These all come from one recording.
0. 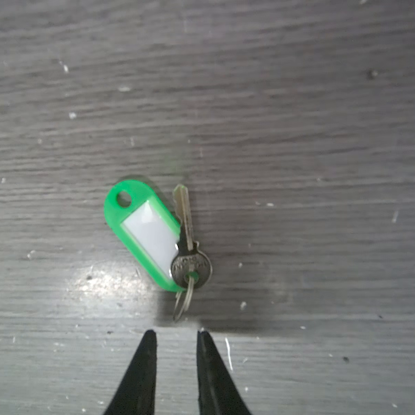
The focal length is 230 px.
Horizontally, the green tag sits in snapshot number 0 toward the left.
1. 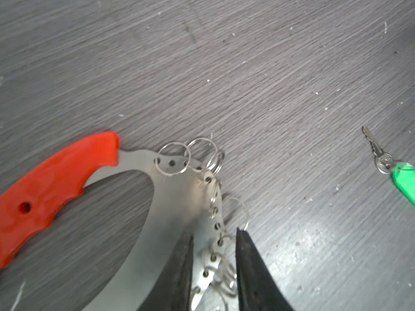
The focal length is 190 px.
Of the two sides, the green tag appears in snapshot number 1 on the right.
